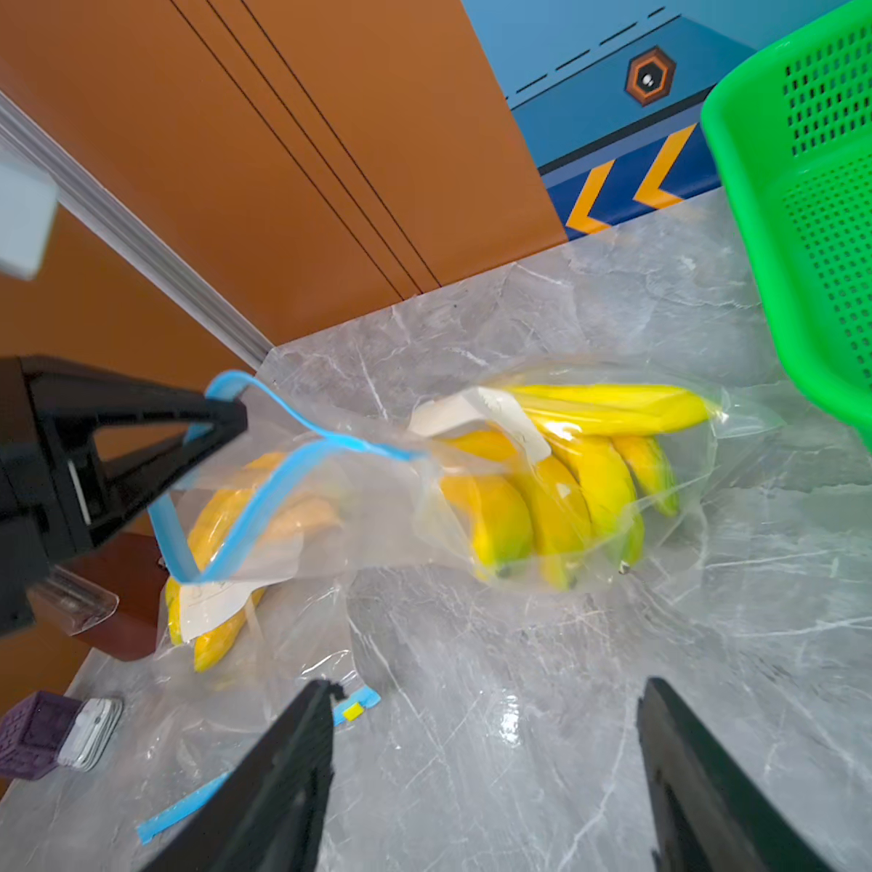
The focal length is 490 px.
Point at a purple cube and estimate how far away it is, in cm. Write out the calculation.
Location: (30, 732)
Edges: (0, 723), (59, 748)
Size in the image = √((59 − 0)² + (748 − 723)²) = 64 px
True size ≈ 6.7 cm
Depth = focal length × true size ÷ size in the image = 490 × 6.7 ÷ 64 = 51.3 cm
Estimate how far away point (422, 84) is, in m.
0.522
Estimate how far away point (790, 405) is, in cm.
32.7
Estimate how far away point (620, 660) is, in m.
0.293
